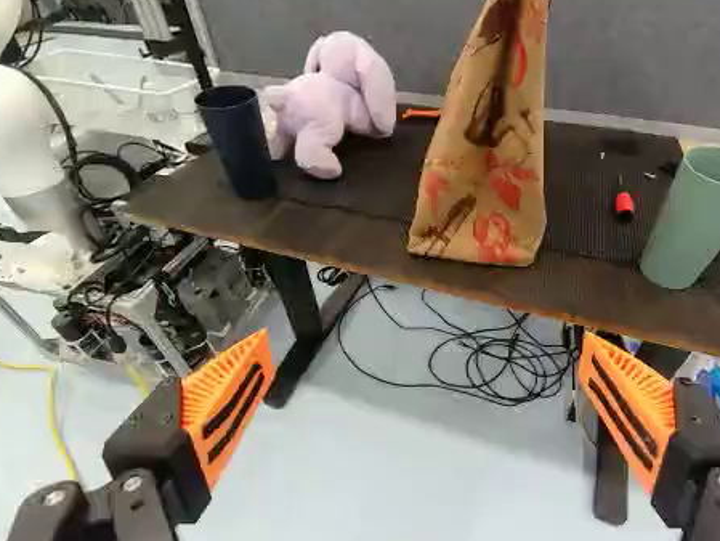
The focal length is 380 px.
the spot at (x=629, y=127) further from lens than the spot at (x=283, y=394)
No.

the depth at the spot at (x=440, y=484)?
34.6 inches.

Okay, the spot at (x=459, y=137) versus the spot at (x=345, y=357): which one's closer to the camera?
The spot at (x=459, y=137).

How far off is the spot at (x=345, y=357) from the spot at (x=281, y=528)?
17.7 inches.

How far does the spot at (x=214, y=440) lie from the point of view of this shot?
5.5 inches.

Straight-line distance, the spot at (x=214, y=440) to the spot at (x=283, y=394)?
40.1 inches.

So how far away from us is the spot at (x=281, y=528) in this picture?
34.5 inches.

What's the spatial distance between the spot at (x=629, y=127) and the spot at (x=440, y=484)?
36.4 inches.

